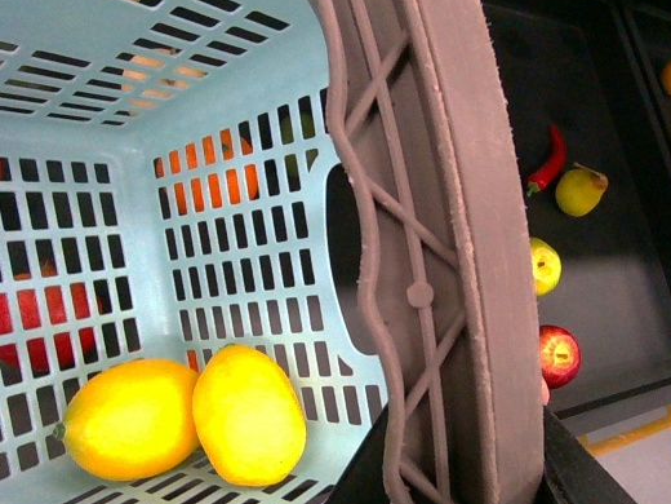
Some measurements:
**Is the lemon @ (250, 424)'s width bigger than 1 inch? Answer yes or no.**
yes

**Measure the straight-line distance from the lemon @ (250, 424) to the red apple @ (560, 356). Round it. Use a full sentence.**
Measured in 3D, the distance from the lemon @ (250, 424) to the red apple @ (560, 356) is 18 inches.

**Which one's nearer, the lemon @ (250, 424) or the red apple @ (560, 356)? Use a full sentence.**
Checking the lemon @ (250, 424) against the red apple @ (560, 356), the one with less depth is the lemon.

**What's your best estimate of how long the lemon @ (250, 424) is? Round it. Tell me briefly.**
End to end, the lemon @ (250, 424) spans about 3 inches.

